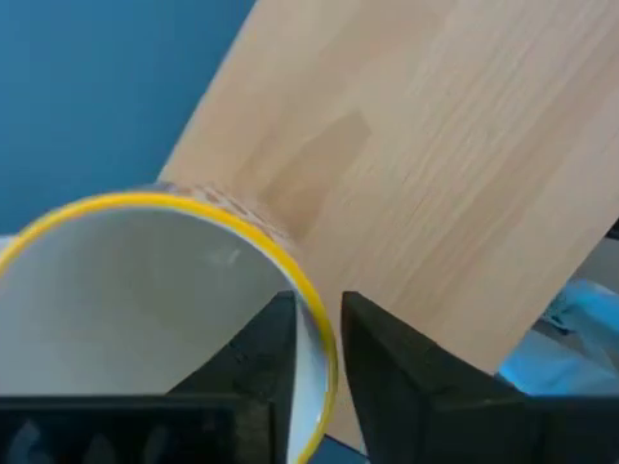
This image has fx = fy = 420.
Please estimate how far the wooden strip seen at <446, 168> lies ahead of the gripper tips along its pointing axis. I need it in cm. Answer in a sentence.
Answer: In the pointing direction, the distance still to close between the jaws and the wooden strip seen at <446, 168> is 9.2 cm.
Quick one: is the wooden strip seen at <446, 168> leftward of the tool tip? Return a boolean.
Answer: False
Looking at the wrist feed, should the fingers be moved up or down to point at the wooden strip seen at <446, 168>? Answer in a sentence.
Answer: In the gripper's camera frame, the direction toward the wooden strip seen at <446, 168> is up.
